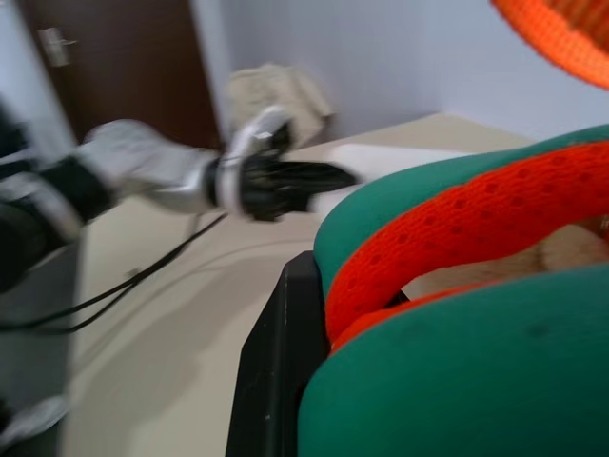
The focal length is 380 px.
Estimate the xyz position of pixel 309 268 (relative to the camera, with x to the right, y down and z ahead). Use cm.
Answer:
(0.2, 0.9, 8.1)

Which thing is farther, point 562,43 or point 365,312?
point 562,43

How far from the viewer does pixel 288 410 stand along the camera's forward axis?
0.063m

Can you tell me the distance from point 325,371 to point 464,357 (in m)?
0.022

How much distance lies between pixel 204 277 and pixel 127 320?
0.285 feet

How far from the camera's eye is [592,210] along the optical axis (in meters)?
0.064

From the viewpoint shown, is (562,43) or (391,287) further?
(562,43)

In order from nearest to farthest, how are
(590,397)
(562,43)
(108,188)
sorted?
(590,397) → (562,43) → (108,188)

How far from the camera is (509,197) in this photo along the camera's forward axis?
0.205ft

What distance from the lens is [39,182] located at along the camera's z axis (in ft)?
0.942

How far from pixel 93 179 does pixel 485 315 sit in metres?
0.326

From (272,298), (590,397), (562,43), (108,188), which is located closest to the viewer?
(590,397)

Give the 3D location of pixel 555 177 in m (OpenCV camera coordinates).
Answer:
(0.043, -0.009, 0.062)

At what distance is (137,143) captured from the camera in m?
0.331

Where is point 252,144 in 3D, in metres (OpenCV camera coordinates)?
(-0.041, -0.073, 0.326)

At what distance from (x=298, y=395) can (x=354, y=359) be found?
13 millimetres

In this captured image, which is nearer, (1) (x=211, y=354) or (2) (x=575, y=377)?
(2) (x=575, y=377)

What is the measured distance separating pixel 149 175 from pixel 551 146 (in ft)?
1.030

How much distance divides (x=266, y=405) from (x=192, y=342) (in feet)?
0.988

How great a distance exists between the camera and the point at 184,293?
396mm

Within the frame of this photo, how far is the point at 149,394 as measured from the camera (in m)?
0.303

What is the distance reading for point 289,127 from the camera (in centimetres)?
34.8

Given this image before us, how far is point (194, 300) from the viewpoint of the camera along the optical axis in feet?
1.268
